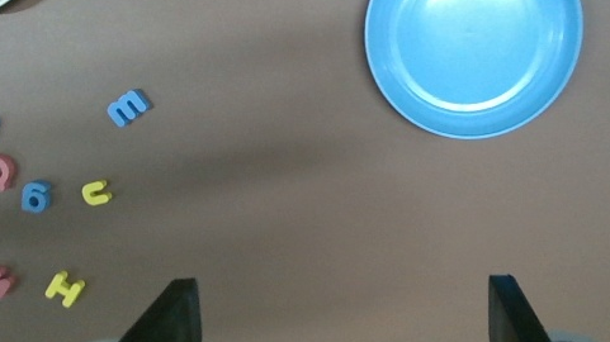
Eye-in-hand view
jaw tips to the blue plate at pixel 472,29 forward along the gripper's pointing direction (cm)	31.3
the blue b-shaped letter at pixel 131,105 distance (gripper tips) (cm)	39.7
required lateral move for the blue plate at pixel 472,29	right
gripper-frame up/down to the blue plate at pixel 472,29 (cm; use signs: + is up)	9.5
